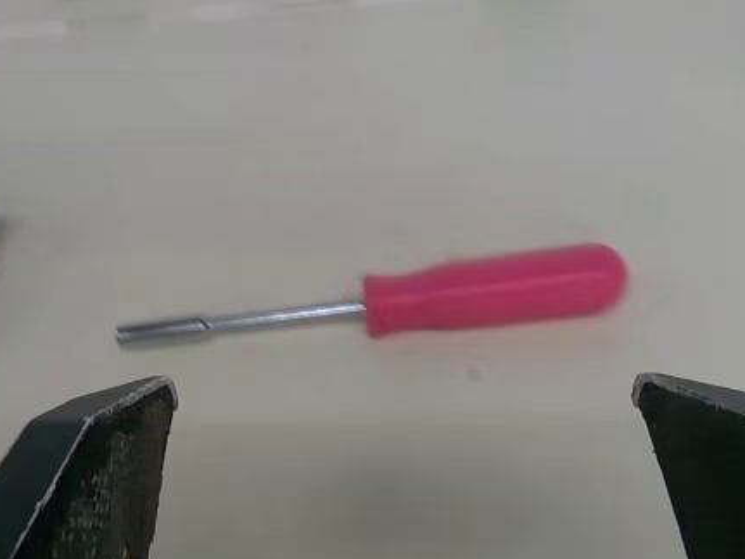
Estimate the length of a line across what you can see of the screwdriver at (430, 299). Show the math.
True span ≈ 17.3 cm
Edges: (118, 340), (626, 274)
Span in the image = √((626 - 118)² + (340 - 274)²) = 512 px
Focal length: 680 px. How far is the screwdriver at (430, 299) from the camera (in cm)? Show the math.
Distance = focal length × true span / span in the image = 680 × 17.3 / 512 = 23.0 cm
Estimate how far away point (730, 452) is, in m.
0.077
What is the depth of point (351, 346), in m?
0.229
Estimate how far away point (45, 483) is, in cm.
6.4
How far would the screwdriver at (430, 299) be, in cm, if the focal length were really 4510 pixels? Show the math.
Distance = focal length × true span / span in the image = 4510 × 17.3 / 512 = 152.4 cm
